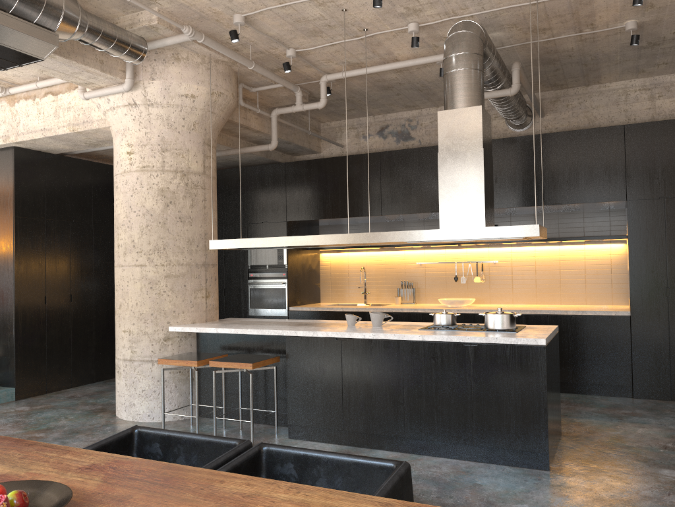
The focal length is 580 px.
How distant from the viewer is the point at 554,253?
774 centimetres

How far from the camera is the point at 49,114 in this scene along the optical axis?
6.51 meters

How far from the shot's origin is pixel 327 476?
2.36 m

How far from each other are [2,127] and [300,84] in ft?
11.6

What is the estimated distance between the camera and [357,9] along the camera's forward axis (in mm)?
5229

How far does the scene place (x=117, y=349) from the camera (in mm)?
6058

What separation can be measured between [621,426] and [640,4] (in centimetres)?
363

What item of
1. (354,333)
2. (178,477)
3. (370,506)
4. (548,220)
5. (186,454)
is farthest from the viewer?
(548,220)

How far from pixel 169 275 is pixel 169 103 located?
67.5 inches

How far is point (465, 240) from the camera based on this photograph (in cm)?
479

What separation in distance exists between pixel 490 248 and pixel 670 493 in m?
4.63

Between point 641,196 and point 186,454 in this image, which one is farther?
point 641,196

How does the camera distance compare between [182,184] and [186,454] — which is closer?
[186,454]

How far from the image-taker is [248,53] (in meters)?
6.25

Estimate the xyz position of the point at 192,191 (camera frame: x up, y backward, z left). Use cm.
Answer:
(64, -602, 149)

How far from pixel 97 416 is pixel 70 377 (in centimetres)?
182

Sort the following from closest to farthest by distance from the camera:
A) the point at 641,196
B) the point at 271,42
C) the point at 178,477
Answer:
the point at 178,477 < the point at 271,42 < the point at 641,196

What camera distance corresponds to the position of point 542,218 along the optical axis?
7.82 m

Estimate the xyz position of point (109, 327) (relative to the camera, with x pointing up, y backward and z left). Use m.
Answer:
(-1.03, -8.20, 3.19)

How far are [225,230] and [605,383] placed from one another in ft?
18.1

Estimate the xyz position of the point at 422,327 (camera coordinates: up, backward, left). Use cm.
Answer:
(-65, -521, -75)

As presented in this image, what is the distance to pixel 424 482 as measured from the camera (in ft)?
13.2

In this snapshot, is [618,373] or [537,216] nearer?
[618,373]
